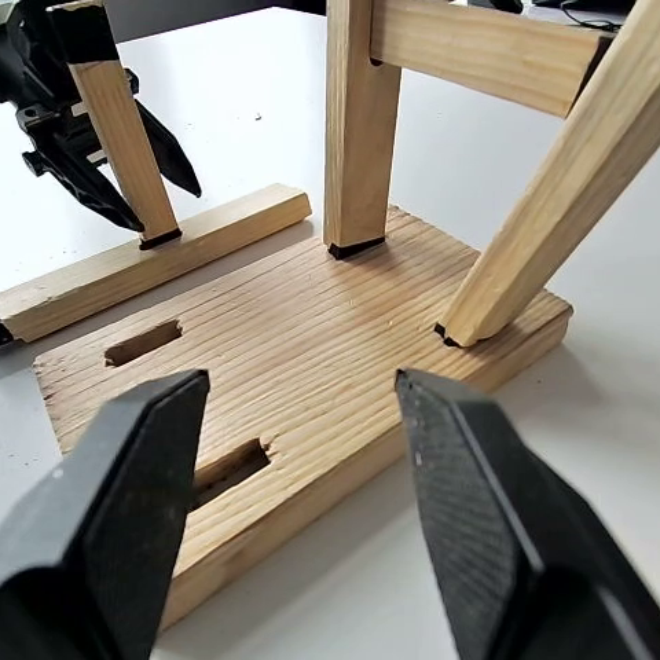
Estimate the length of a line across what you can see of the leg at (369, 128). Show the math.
True size ≈ 3.2 cm
Edge pixels: (327, 128), (393, 129)
Size in the image = √((393 − 327)² + (129 − 128)²) = 66 px
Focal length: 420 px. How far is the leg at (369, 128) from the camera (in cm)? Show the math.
Depth = focal length × true size / size in the image = 420 × 3.2 / 66 = 20.4 cm
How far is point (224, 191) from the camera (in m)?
0.342
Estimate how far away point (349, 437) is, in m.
0.161
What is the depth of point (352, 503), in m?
0.171
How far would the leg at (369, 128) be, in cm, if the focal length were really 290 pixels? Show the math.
Depth = focal length × true size / size in the image = 290 × 3.2 / 66 = 14.1 cm
